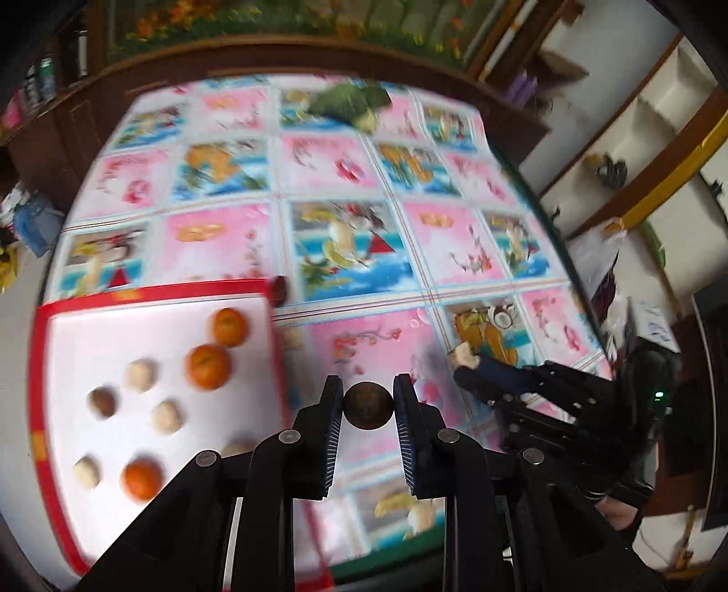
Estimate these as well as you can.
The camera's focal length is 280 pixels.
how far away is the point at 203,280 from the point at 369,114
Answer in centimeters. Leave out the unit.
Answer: 34.7
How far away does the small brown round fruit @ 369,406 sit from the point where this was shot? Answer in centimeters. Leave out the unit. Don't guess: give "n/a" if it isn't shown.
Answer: 11.7
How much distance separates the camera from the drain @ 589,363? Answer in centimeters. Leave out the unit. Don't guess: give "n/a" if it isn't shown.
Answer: n/a
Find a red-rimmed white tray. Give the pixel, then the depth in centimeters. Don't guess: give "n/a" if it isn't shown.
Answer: 150,291, 19.8 centimetres
